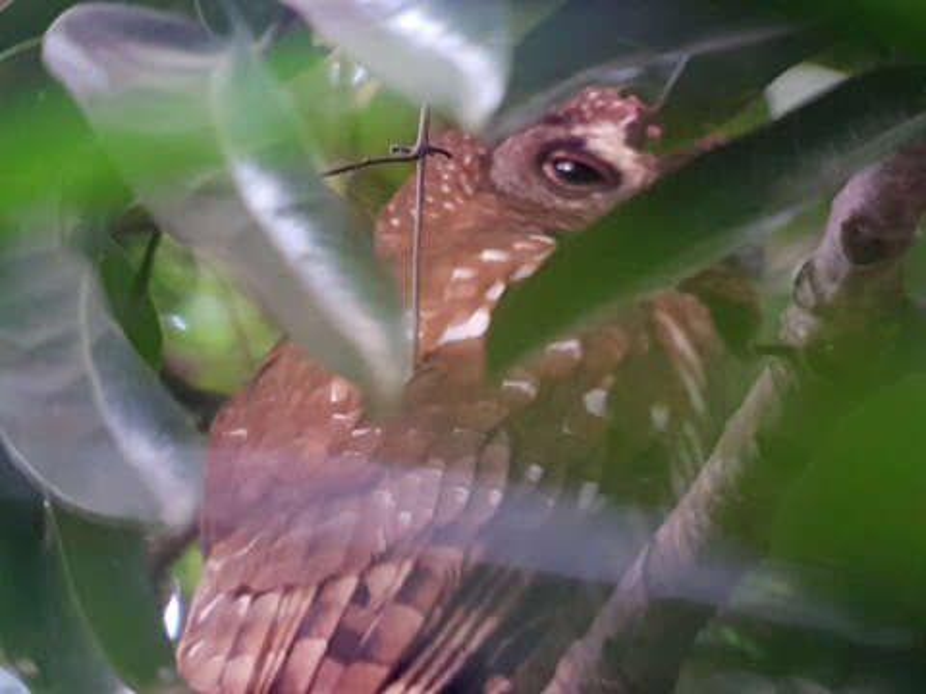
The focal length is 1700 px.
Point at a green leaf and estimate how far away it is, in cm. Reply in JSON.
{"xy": [307, 240], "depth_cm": 36.4}
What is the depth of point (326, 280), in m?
0.36
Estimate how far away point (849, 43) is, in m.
0.39
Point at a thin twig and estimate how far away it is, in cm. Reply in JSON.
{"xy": [417, 236], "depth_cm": 45.4}
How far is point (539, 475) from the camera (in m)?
0.46
